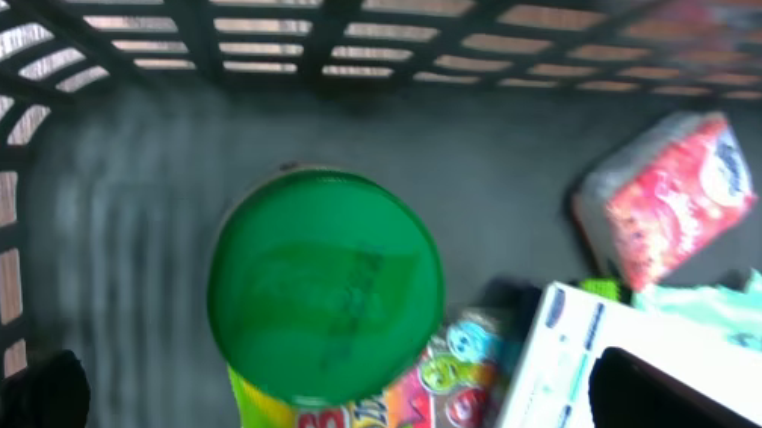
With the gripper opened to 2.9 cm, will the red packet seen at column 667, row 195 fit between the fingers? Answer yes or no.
No
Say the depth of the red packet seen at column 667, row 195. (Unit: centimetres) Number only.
21.5
